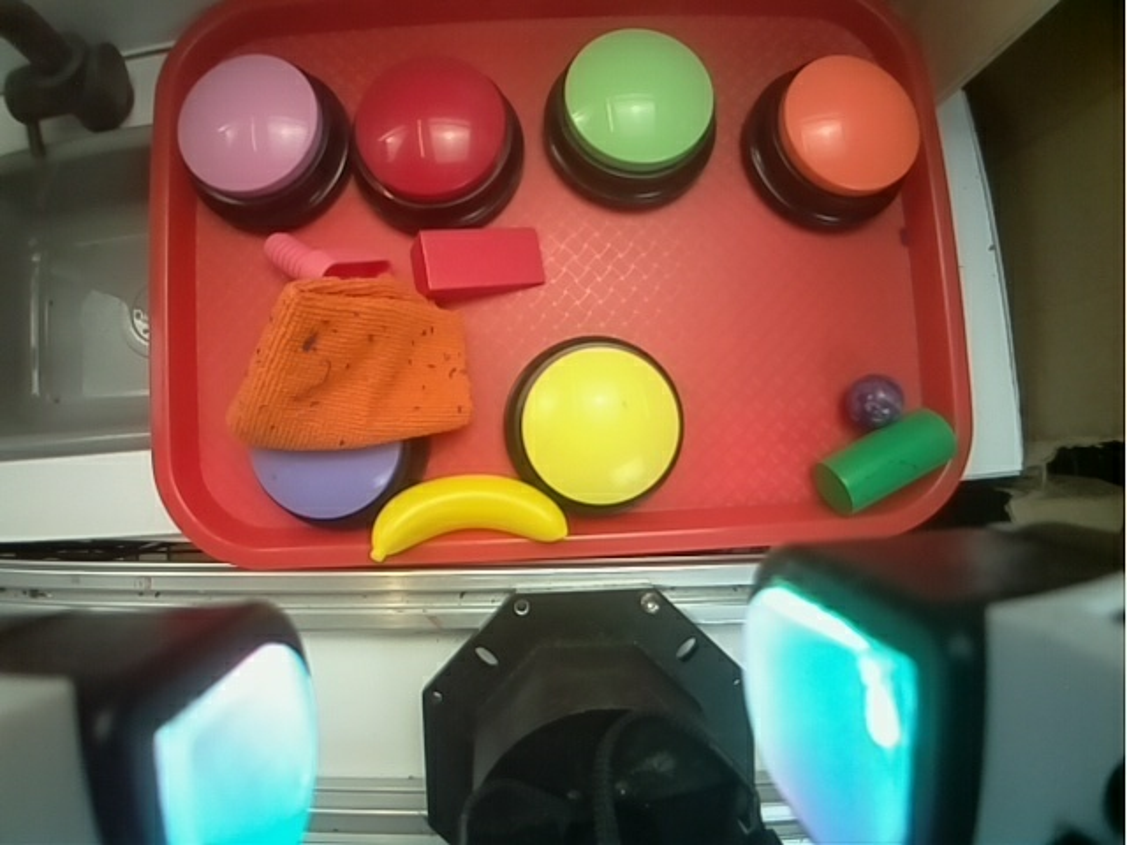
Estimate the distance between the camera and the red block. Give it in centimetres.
29.3
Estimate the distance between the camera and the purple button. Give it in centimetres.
27.8
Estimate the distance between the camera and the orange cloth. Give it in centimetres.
24.1
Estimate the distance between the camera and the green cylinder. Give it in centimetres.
27.0
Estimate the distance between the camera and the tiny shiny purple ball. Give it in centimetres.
27.7
